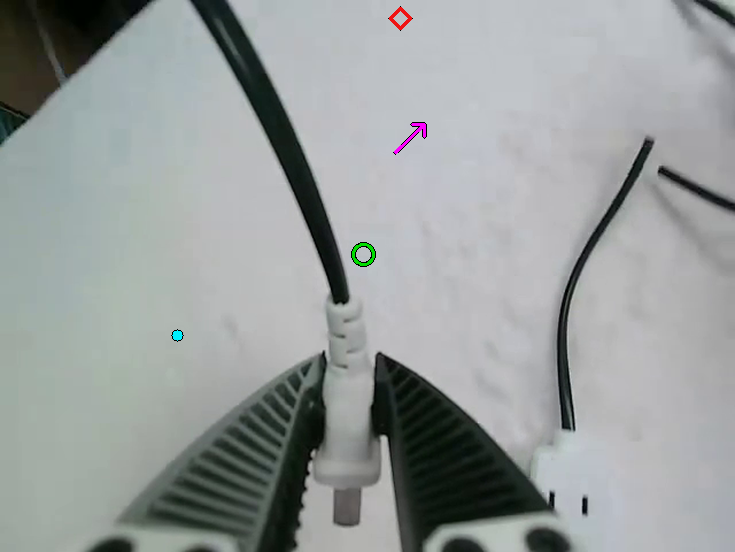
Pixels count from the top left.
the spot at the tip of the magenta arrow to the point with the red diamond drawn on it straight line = 66 mm
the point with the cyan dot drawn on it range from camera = 303 mm
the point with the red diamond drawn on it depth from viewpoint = 289 mm
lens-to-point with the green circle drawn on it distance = 271 mm
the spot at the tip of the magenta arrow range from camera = 273 mm
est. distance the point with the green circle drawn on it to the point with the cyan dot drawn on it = 122 mm
